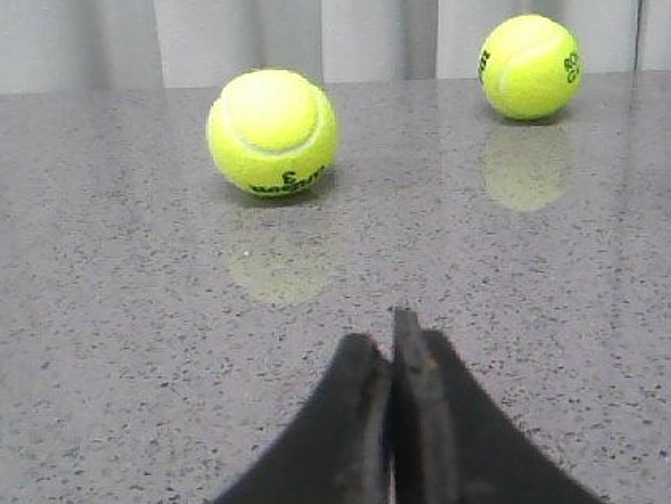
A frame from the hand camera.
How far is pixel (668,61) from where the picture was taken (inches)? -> 24.8
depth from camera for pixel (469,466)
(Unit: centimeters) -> 8.0
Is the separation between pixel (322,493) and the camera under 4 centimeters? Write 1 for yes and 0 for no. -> 0
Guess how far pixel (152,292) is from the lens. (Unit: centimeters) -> 35.5
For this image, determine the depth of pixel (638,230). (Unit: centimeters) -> 36.5
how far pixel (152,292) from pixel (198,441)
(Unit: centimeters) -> 11.1
